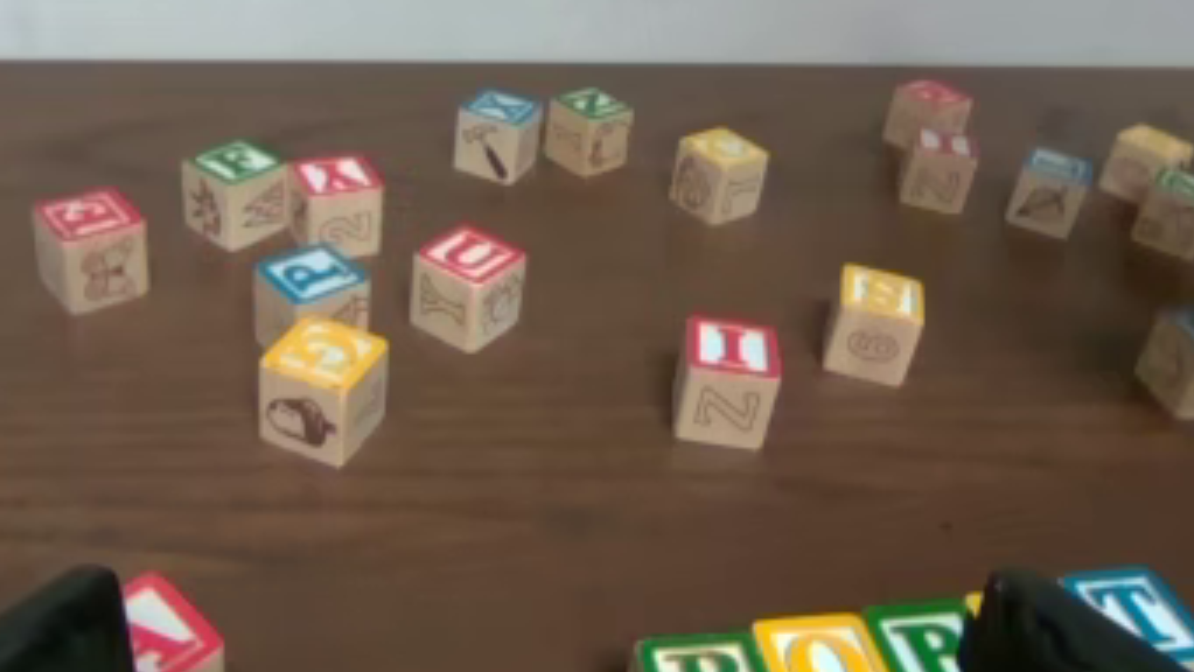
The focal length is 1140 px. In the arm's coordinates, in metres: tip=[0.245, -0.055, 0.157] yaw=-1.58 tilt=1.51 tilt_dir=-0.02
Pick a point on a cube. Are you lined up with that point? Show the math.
Cube: at (327, 365)
Going straight down, the gripper lands: below the image
Error right in the image ≈ -0.046 m
Error up in the image ≈ 0.212 m
Image right, in the arm's axes = (cos(yaw), sin(yaw)) = (cos(-1.58), sin(-1.58)) = (-0.009, -1.000)
Image up, in the arm's axes = (-sin(yaw), cos(yaw)) = (1.000, -0.009)
Move = error right × image right + error up × image up = -0.046 × (-0.009, -1.000) + 0.212 × (1.000, -0.009) = (0.212, 0.044) m
Goal = tip + move = (0.245, -0.055) + (0.212, 0.044) = (0.457, -0.011) m
Distance to move = √(0.212² + 0.044²) = 0.217 m
Lined up (within 0.02 m)? 0.217 ≥ 0.02, so no
